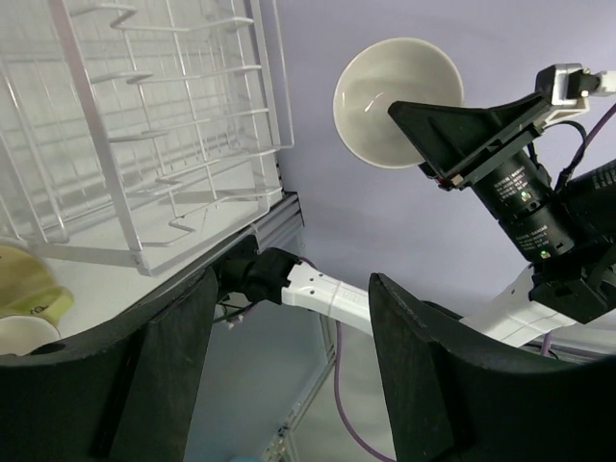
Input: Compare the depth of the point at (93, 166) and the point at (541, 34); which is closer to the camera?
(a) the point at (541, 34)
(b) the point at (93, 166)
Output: b
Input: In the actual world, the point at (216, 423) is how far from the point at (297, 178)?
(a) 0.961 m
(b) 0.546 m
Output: b
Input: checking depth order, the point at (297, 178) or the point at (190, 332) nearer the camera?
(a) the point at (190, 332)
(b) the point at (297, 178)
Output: a
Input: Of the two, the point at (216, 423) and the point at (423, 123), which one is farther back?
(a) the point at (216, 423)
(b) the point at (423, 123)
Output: a
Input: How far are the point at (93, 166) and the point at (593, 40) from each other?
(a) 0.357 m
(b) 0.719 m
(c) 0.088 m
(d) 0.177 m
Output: b
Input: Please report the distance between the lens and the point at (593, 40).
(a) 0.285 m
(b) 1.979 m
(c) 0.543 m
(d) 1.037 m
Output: c
